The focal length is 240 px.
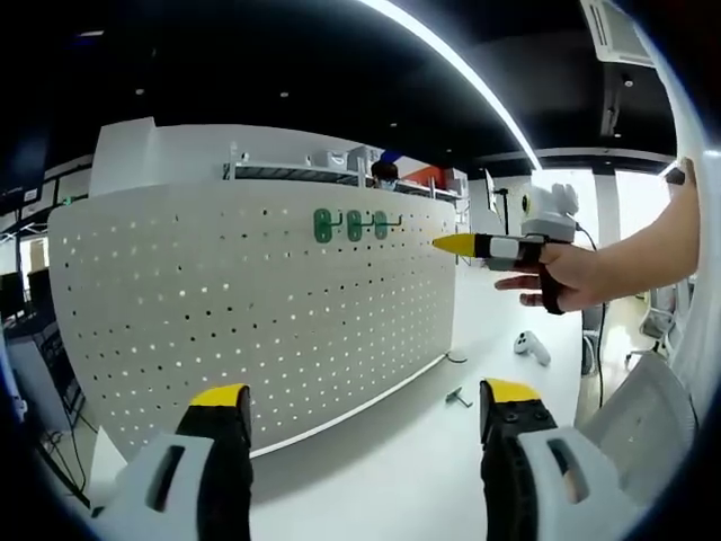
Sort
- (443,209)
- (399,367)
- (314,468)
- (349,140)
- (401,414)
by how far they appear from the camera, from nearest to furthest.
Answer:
(314,468)
(401,414)
(399,367)
(443,209)
(349,140)

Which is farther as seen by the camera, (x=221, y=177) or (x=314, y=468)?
(x=221, y=177)

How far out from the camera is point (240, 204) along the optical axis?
228 millimetres

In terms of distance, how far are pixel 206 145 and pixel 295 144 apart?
116.9cm

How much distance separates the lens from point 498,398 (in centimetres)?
8.0

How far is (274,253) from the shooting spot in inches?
10.32

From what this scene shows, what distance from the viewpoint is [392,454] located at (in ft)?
0.896

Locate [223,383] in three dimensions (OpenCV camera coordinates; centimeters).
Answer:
(-16.9, 13.0, 23.0)

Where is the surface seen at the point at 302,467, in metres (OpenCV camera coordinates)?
(-0.087, 0.270, 0.247)

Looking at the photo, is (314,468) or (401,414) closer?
(314,468)

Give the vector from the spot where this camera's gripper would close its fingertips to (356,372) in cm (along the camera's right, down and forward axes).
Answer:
(-1.0, 10.7, 24.2)

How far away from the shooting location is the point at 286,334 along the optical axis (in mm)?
283

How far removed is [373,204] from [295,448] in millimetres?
396

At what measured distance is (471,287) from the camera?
1236 millimetres

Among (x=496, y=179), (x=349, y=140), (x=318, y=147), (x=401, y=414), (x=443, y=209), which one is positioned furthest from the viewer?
(x=496, y=179)

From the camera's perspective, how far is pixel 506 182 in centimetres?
457.6

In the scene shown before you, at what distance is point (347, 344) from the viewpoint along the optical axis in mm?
348

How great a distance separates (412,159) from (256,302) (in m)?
4.767

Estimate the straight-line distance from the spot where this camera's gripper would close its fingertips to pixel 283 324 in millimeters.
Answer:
182

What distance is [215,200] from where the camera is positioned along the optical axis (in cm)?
20.9

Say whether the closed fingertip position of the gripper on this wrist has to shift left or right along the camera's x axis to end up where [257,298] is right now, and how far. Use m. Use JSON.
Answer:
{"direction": "left", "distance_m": 0.120}

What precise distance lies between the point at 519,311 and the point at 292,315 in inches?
34.64

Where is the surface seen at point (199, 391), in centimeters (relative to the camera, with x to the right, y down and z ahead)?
(-19.5, 13.8, 20.9)

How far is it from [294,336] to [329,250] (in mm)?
120

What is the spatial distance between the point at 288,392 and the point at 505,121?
3.628m

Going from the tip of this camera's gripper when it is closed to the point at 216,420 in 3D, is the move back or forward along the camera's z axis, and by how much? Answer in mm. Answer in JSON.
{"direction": "back", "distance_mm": 60}
